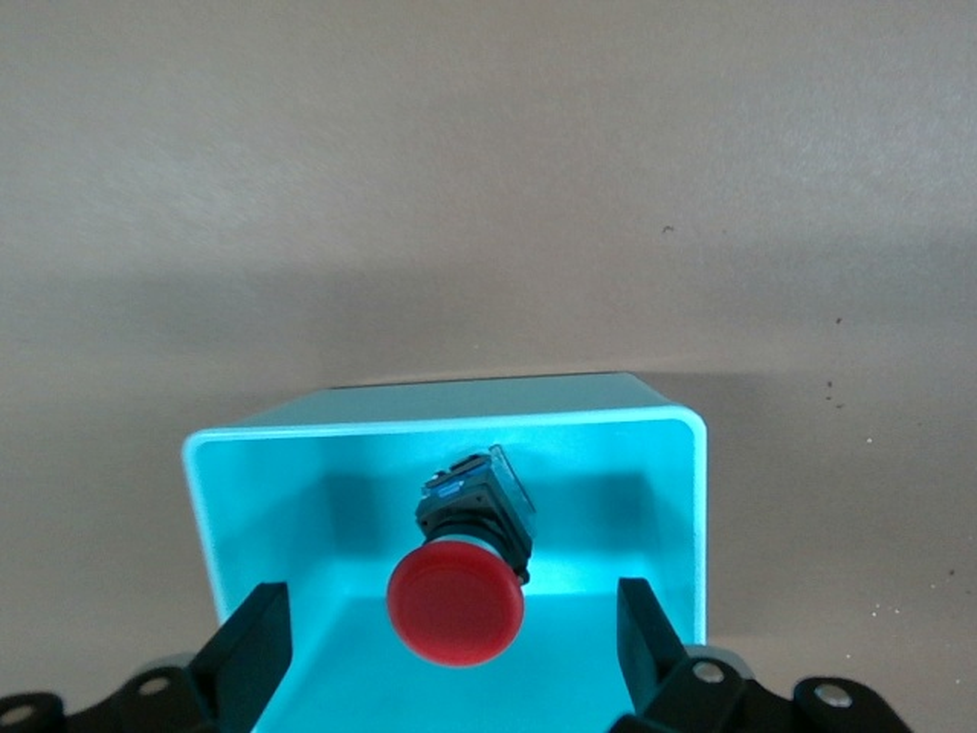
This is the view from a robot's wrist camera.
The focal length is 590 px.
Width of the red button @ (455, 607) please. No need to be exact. 4 centimeters.
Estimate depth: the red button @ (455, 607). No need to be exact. 16 centimeters.
